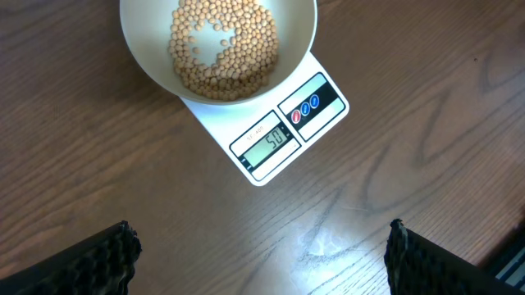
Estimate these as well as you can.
[request] I need to line up with the scale at (288,130). How far sideways? I need it in centimetres.
[reply] right 2.8
[request] The bowl at (140,49) — how much sideways and how much up or down to line up? I need it in centimetres.
[reply] left 10.7, then up 4.8
[request] Robot self-check: advance 30 cm in gripper direction; still short of the bowl at (140,49)?
[reply] no
[request] From the fingertips, how far forward (along the gripper axis) is the scale at (288,130)? I need it in centimetres.
[reply] 21.9
